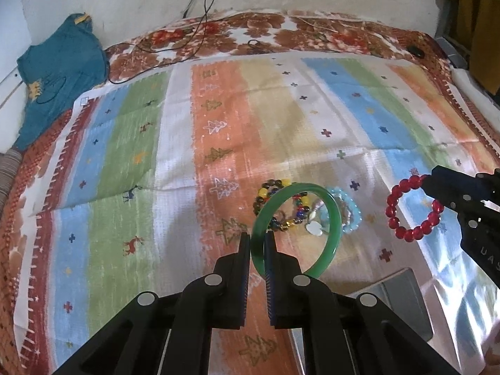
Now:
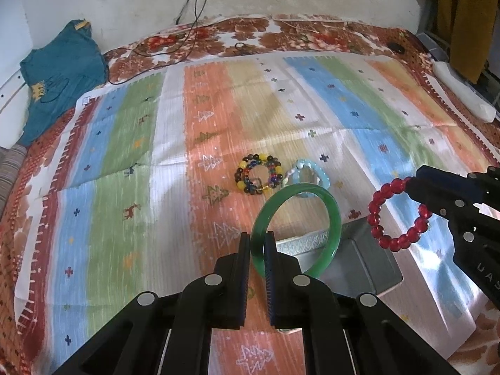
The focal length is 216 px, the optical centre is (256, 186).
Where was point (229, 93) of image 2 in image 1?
[244, 99]
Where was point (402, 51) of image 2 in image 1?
[421, 55]
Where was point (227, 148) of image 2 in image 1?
[244, 169]
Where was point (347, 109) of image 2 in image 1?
[375, 124]
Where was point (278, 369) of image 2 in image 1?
out of view
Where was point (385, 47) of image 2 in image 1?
[405, 51]
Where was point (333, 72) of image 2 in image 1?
[356, 77]
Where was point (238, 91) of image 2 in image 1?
[254, 96]
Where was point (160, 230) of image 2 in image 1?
[167, 272]
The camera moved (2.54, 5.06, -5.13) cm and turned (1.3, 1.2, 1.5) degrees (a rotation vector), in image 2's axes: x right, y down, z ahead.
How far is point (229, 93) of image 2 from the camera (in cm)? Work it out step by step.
Match in image 1: (244, 99)
Lens distortion: too large to triangulate
Depth ≈ 47.2 cm
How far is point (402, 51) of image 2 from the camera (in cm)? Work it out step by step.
Match in image 1: (421, 55)
Lens distortion: too large to triangulate
Depth ≈ 70.4 cm
